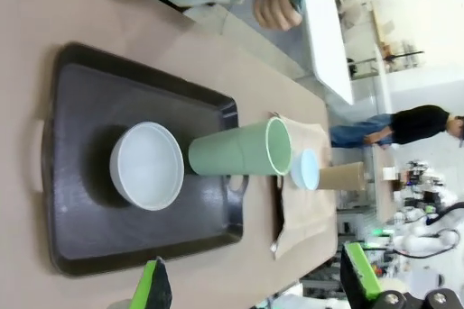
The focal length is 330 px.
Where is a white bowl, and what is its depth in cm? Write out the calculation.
Location: (145, 167)
Opposite edges: (147, 122), (147, 209)
Size in pixels = 209 − 122 = 87 px
True size ≈ 12.4 cm
Distance = focal length × true size ÷ size in pixels = 330 × 12.4 ÷ 87 = 47.0 cm
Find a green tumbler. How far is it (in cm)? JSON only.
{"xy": [256, 149], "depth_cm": 48.8}
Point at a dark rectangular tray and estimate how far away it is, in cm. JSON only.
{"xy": [104, 93], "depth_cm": 46.0}
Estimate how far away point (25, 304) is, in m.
0.300
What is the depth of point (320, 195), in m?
1.155
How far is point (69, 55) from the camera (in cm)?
39.5
